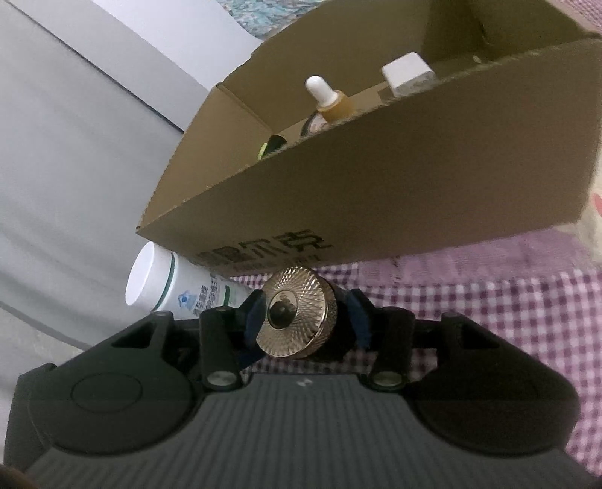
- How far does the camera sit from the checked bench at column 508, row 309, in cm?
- I'd estimate 12.3 cm.
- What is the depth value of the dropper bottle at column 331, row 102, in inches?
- About 6.0 in.
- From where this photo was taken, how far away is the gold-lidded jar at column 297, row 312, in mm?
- 126 mm or so.
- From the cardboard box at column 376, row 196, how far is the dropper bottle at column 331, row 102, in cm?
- About 6.9 cm.
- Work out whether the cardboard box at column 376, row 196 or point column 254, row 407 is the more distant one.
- The cardboard box at column 376, row 196 is the farther one.
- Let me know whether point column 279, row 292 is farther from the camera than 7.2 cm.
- yes
